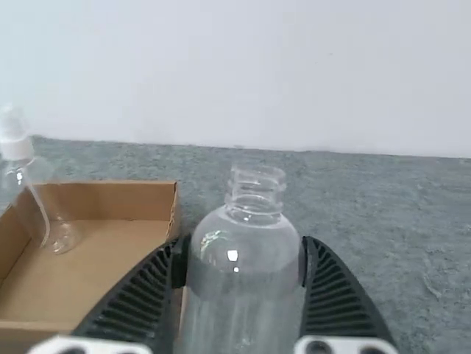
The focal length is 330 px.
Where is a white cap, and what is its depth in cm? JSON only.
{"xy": [15, 140], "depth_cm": 26.2}
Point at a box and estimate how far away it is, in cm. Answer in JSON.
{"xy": [126, 217], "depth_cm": 36.2}
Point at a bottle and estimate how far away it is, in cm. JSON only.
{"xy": [244, 302], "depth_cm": 11.6}
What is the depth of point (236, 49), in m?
0.40
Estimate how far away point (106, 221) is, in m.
0.36
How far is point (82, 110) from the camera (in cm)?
46.7
